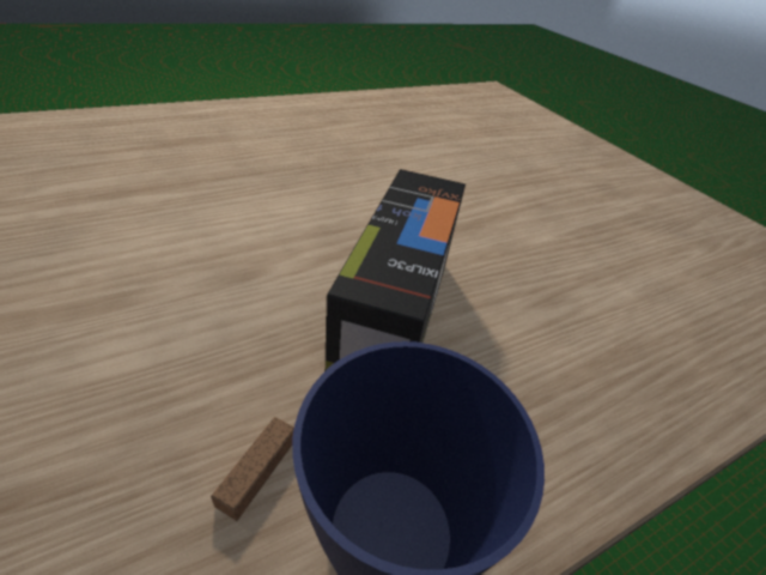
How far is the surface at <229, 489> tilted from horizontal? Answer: 0°
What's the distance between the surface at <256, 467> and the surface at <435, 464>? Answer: 9 cm
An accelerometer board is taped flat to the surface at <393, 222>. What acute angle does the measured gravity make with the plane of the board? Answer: 90°
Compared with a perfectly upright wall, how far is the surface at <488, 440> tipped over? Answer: 8°
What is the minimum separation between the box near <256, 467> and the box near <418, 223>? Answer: 4 cm
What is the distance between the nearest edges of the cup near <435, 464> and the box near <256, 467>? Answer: 4 cm
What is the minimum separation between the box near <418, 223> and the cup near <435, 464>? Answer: 3 cm
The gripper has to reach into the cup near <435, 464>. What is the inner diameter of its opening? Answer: 9 cm
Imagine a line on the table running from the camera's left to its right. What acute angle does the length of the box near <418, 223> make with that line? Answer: 74°
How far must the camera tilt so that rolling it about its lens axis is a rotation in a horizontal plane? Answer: 49°
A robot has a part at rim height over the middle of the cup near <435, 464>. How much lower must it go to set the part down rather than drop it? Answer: 9 cm
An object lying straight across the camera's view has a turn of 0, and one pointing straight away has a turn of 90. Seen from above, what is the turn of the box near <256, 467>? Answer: 63°
